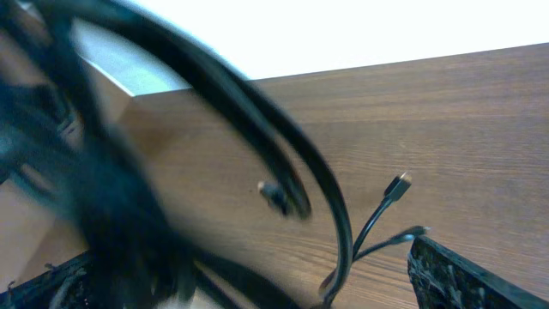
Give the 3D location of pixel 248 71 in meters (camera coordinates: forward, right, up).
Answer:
(0.722, -0.062, 0.211)

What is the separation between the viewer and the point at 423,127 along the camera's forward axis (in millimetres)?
467

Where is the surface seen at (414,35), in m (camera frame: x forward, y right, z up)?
(0.506, 0.260, 0.215)

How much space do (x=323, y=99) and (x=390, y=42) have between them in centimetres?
16.5

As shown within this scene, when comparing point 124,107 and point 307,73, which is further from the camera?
point 124,107

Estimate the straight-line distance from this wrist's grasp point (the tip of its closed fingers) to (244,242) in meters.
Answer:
0.430

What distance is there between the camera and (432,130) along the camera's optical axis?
45.8 cm

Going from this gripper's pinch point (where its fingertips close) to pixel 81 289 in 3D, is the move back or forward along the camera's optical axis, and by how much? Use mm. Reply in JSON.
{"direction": "back", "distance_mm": 24}

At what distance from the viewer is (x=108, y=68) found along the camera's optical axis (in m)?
0.897

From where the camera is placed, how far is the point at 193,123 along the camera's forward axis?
76.2cm

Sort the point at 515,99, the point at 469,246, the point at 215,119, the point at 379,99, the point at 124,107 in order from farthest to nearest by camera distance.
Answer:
1. the point at 124,107
2. the point at 215,119
3. the point at 379,99
4. the point at 515,99
5. the point at 469,246

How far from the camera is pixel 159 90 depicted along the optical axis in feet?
3.031

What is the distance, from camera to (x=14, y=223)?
734 millimetres

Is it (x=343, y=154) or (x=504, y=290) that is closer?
(x=504, y=290)

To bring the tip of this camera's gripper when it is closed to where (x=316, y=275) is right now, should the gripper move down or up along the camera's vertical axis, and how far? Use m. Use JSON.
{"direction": "down", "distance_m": 0.150}

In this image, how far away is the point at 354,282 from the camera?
393 mm

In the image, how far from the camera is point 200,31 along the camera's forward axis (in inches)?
25.47

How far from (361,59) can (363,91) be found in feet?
0.250

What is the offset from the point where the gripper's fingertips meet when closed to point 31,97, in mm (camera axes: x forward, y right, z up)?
(11, -92, 56)

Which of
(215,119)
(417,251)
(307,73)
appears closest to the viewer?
(417,251)

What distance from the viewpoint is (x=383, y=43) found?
1.765ft

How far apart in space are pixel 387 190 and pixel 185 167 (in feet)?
1.513

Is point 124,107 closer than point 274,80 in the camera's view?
No

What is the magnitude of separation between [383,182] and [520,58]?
30.5 cm

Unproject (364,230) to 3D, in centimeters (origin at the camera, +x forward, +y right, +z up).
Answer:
(42.4, 14.0, -11.8)

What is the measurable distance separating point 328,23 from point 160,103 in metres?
0.598
